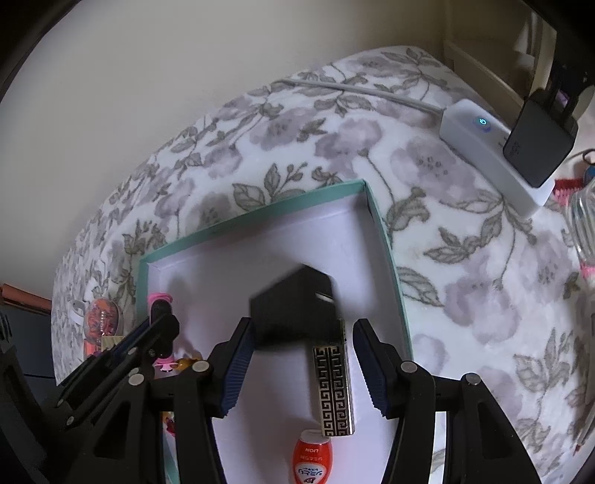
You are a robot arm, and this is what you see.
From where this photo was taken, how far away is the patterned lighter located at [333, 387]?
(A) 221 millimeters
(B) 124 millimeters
(B) 124 millimeters
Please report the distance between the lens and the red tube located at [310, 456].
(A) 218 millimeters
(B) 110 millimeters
(B) 110 millimeters
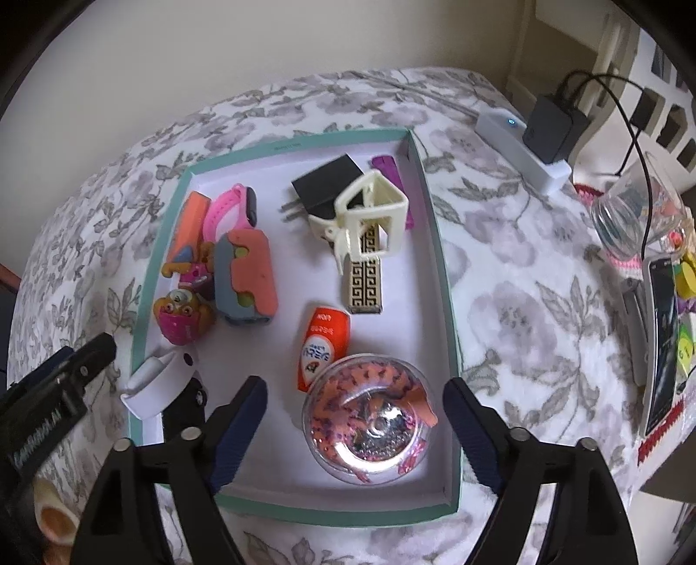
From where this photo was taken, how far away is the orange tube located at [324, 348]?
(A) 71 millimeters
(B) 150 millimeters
(B) 150 millimeters
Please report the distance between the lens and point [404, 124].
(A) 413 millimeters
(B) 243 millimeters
(B) 243 millimeters
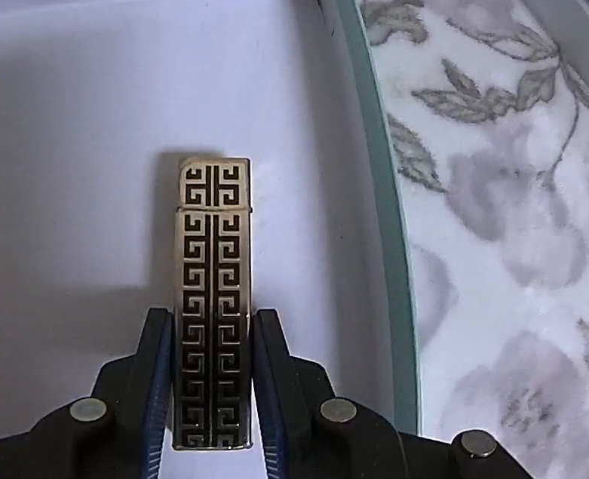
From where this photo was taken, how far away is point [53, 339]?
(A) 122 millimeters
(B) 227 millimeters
(A) 122 millimeters
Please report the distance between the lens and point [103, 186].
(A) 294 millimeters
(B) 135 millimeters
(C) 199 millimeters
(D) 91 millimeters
(B) 135 millimeters
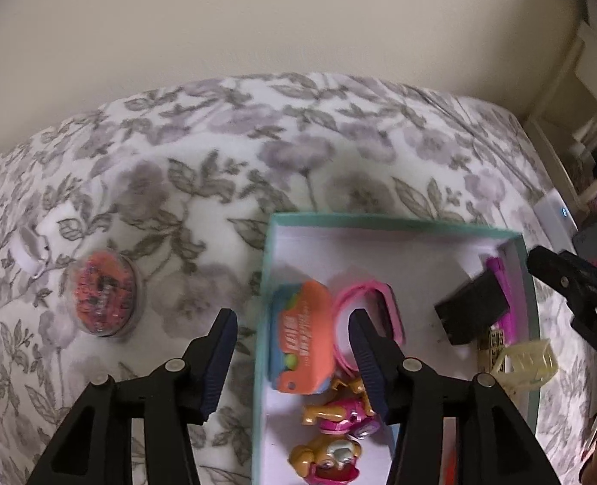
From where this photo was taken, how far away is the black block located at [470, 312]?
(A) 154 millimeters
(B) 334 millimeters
(A) 154 millimeters
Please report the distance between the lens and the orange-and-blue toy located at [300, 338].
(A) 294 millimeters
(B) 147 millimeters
(B) 147 millimeters
